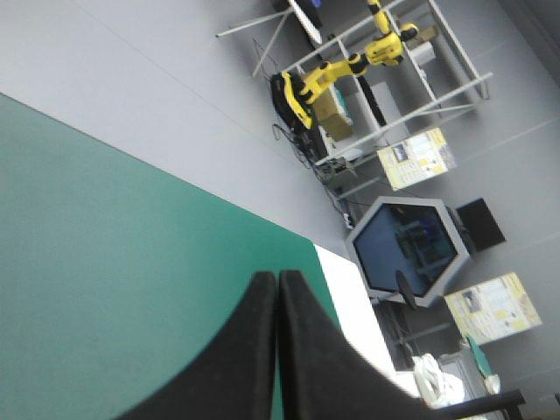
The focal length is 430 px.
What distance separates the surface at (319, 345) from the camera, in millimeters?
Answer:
80 millimeters
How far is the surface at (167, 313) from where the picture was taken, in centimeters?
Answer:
52.1 centimeters
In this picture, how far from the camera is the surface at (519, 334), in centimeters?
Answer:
371.8 centimeters
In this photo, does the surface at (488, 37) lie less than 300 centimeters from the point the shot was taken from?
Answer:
no
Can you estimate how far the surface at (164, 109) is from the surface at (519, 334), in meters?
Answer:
3.424 meters
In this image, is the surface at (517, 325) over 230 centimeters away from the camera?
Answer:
yes
